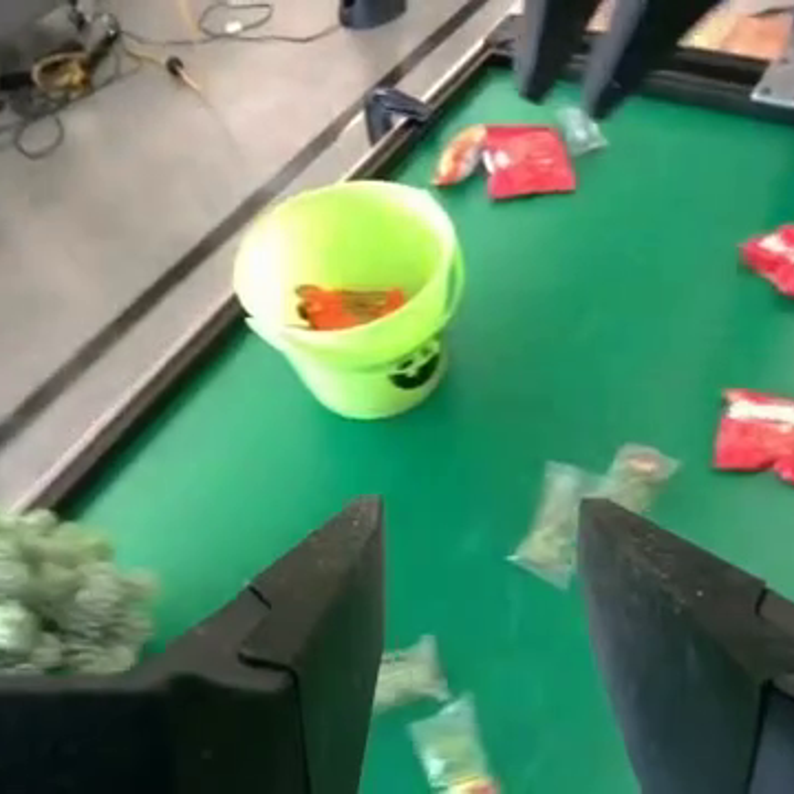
To be horizontally centred in the photo, the red candy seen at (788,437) would need to move left.
To reach the red candy, the spiky pale-green ball-shaped plant would have to move horizontally in the image, toward the right.
The vertical direction in the picture that takes the red candy to the spiky pale-green ball-shaped plant is down.
